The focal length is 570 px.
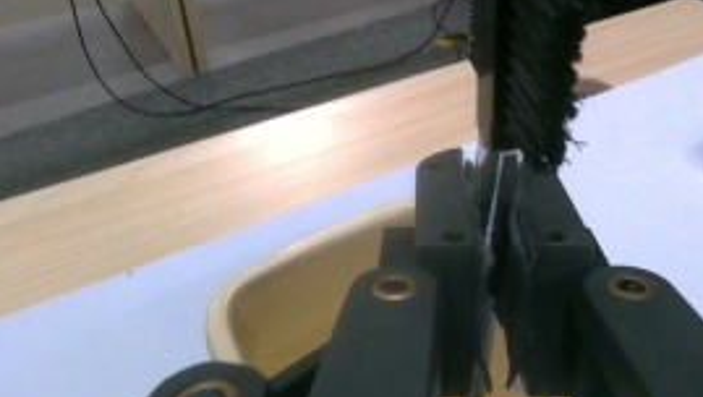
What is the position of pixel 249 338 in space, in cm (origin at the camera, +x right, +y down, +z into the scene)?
(-2.8, 3.9, 16.9)

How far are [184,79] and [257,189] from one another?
1256mm

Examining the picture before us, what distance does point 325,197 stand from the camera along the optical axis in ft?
1.17

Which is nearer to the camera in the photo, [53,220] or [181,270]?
[181,270]

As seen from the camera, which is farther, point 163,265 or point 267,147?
point 267,147

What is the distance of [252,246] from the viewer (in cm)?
30.4

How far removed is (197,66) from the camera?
1.50m

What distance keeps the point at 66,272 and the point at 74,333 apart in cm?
5.8

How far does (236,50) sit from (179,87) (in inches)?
7.75

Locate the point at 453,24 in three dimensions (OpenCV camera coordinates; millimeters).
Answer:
(330, -562, 1778)

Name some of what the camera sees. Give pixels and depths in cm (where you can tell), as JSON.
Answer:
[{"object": "thin black brush", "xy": [518, 16]}, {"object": "beige cup", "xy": [254, 301], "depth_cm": 16.5}]

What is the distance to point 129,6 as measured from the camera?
1363 millimetres

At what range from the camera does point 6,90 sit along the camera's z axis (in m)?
1.39

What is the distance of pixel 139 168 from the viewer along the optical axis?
0.37m

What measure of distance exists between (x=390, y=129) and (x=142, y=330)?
207 millimetres

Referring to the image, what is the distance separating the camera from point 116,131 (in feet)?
4.54

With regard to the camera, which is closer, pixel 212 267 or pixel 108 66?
pixel 212 267

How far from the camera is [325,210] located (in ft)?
1.05
